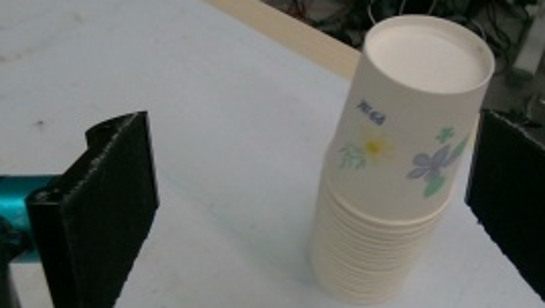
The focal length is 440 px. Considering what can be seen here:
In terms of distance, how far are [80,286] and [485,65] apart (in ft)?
0.547

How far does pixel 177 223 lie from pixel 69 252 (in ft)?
0.885

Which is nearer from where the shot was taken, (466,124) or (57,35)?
(466,124)

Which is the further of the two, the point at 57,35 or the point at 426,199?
the point at 57,35

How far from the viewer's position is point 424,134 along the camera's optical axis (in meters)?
0.179

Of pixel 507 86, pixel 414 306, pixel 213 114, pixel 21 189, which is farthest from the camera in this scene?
pixel 507 86

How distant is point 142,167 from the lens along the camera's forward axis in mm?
105

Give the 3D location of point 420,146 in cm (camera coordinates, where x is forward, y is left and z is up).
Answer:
(18.3, -6.2, 0.3)

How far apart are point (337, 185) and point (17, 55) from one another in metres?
0.409

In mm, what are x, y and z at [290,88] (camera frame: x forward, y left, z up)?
(443, -18, 66)

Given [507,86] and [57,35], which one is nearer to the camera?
[57,35]

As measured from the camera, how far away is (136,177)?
101mm

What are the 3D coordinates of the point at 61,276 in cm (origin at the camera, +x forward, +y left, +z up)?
(7.4, 3.6, -2.1)

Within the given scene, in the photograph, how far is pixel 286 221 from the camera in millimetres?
340

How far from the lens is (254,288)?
0.304 meters

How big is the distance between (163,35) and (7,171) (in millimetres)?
221

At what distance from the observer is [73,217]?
7.3 cm

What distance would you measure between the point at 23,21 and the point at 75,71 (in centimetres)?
12.6

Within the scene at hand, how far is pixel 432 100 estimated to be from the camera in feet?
0.550

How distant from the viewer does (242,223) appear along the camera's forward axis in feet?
1.109

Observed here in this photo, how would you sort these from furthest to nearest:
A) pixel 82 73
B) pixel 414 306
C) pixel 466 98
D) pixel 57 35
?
1. pixel 57 35
2. pixel 82 73
3. pixel 414 306
4. pixel 466 98

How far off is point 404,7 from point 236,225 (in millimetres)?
1487

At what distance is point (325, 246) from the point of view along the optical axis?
0.890 ft
